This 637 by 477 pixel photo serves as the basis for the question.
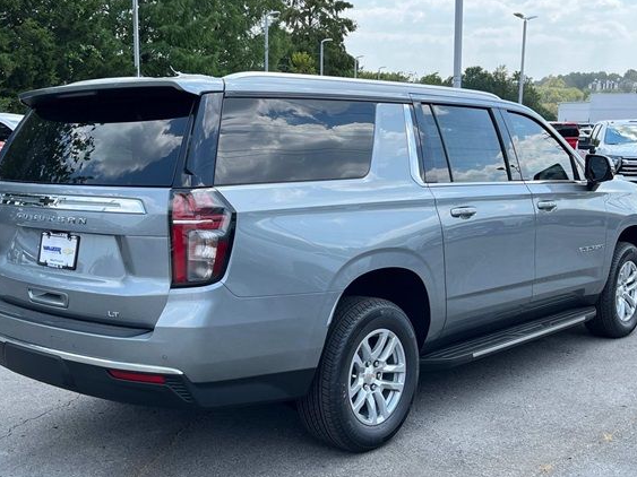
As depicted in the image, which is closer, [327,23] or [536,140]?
[536,140]

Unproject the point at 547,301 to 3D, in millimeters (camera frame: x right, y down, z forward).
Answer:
(1591, 437, 5139)

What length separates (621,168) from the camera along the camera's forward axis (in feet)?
48.7

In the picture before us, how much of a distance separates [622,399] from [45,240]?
11.6 feet

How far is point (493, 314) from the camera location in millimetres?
4653

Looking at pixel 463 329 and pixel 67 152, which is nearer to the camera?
pixel 67 152

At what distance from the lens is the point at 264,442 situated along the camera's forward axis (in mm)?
3981

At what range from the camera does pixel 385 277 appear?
4.01 meters

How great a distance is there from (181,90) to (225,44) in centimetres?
4087

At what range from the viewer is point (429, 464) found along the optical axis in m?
3.70

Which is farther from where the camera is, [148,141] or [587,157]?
[587,157]

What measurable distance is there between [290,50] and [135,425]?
4905cm

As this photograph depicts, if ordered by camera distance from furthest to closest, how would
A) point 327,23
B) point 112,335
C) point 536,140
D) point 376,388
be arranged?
1. point 327,23
2. point 536,140
3. point 376,388
4. point 112,335

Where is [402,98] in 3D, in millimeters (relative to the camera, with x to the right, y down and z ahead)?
(479, -799, 4238)

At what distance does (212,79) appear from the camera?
3406 mm

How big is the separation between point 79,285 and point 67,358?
0.33 meters

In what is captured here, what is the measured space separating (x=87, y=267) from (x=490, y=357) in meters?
3.29

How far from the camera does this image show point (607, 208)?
222 inches

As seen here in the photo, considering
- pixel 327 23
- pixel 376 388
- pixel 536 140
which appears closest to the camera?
pixel 376 388

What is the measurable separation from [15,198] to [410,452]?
2.38 meters

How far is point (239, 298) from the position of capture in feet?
10.5

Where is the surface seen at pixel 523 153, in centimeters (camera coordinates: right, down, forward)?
(140, -58, 507)

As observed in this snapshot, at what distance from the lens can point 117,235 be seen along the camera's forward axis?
3236 millimetres
